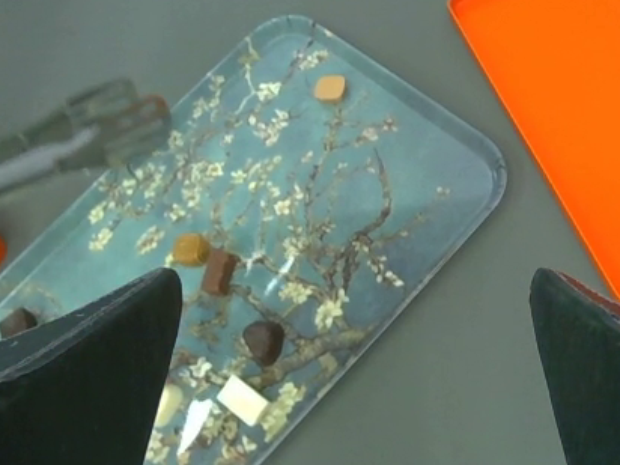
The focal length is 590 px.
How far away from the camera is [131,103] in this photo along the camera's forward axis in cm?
36.3

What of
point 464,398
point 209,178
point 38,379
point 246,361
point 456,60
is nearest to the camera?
point 38,379

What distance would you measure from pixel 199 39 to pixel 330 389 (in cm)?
39.6

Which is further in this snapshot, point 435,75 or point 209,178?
point 209,178

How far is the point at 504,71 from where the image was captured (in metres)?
0.489

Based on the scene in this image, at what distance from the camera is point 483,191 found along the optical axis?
17.90 inches

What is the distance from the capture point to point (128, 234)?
0.561 meters

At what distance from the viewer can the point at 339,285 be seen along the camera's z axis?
0.468m

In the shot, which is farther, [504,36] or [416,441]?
[504,36]

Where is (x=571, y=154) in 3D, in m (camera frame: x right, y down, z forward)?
(0.205, -0.061, 0.443)

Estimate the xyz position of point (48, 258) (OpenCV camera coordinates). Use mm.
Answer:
(-246, 23, 586)

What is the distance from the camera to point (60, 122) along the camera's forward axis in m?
0.369

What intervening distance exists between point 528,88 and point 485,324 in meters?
0.204

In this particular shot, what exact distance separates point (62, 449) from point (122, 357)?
0.076ft

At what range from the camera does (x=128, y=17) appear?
68.8 centimetres

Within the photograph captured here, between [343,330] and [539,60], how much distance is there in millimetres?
280

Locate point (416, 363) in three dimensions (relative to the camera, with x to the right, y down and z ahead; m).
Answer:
(0.078, 0.095, 0.428)

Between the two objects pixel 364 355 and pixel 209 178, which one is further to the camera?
pixel 209 178

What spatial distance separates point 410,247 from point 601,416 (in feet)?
1.173

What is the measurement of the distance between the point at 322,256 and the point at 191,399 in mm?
150

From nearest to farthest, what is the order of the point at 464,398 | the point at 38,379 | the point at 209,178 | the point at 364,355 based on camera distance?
the point at 38,379 → the point at 464,398 → the point at 364,355 → the point at 209,178

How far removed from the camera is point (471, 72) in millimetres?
501

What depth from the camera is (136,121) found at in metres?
0.356
